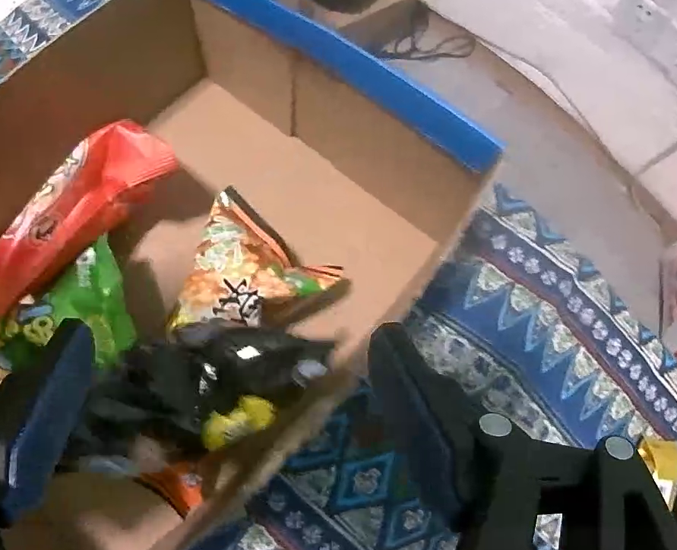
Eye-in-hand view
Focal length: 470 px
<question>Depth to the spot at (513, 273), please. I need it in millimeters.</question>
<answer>Roughly 283 millimeters</answer>
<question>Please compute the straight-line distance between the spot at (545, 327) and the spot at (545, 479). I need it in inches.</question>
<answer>Roughly 8.6 inches</answer>
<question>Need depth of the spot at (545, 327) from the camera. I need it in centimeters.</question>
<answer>Roughly 27.1 centimeters</answer>
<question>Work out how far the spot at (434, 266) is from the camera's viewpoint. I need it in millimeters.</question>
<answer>Roughly 171 millimeters</answer>
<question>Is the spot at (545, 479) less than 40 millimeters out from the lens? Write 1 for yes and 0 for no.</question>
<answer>0</answer>
